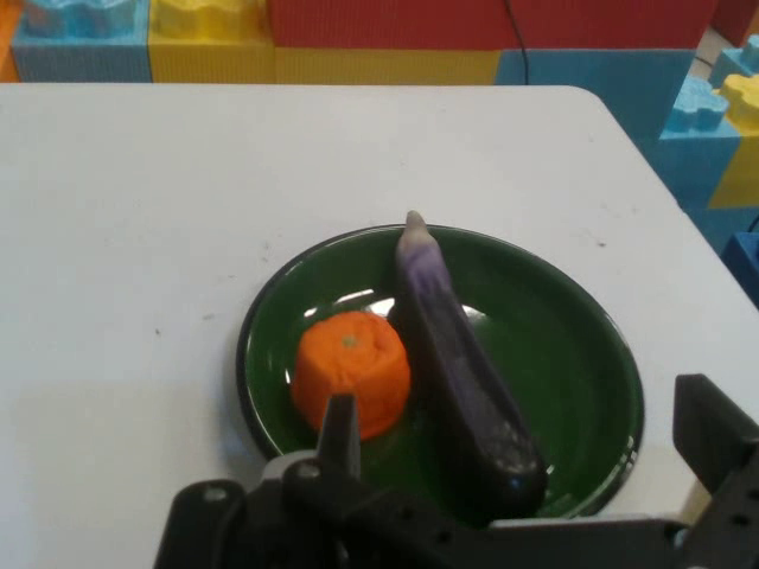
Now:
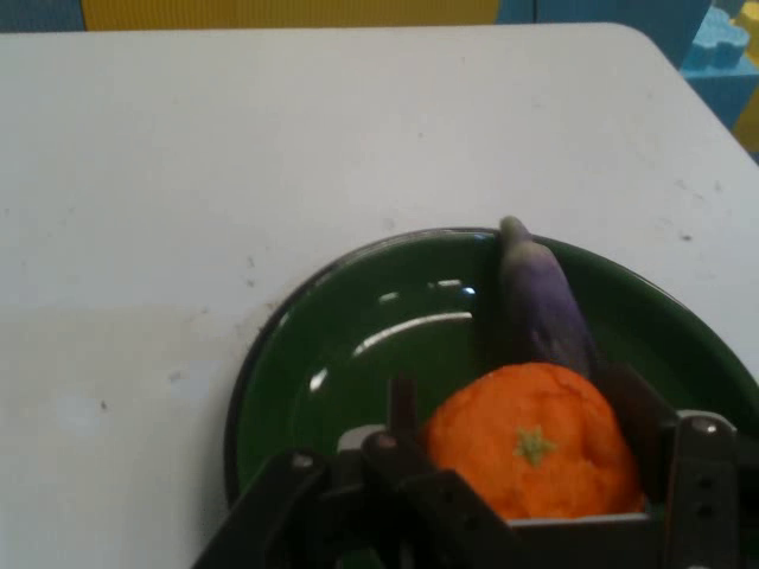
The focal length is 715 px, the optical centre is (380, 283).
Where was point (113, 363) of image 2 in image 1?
[164, 305]
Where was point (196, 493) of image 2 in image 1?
[216, 388]
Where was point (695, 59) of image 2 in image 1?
[678, 122]
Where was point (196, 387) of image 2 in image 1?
[221, 323]
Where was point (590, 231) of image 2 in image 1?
[525, 238]
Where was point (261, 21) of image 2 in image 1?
[295, 81]
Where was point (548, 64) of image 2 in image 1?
[512, 116]
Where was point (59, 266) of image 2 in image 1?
[131, 241]
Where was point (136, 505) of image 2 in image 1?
[176, 392]
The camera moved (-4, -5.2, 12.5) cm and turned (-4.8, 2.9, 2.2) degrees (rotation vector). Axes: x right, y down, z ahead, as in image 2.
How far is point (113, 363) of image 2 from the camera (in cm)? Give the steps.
Same point in image 1: (164, 305)
Lens distortion: small
Without the rotation = (164, 305) rotated by (4.8, -2.9, -2.2) degrees = (124, 254)
Disparity in y = 254 - 363 = -109 px
Pixels from centre = 254 - 283 = -29 px
Depth = (focal length * move down - pixels from centre * move ahead) / disparity = (715 * (-5.2) - (-29) * 12.5) / (-109) = (-3718 - (-362.5)) / (-109) = -3355.5 / (-109) = 30.8 cm
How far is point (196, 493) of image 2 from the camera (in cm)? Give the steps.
Same point in image 1: (216, 388)
Lens distortion: small
Without the rotation = (216, 388) rotated by (4.8, -2.9, -2.2) degrees = (182, 335)
Disparity in y = 335 - 493 = -158 px
Pixels from centre = 335 - 283 = 52 px
Depth = (focal length * move down - pixels from centre * move ahead) / disparity = (715 * (-5.2) - 52 * 12.5) / (-158) = (-3718 - 650) / (-158) = -4368 / (-158) = 27.6 cm
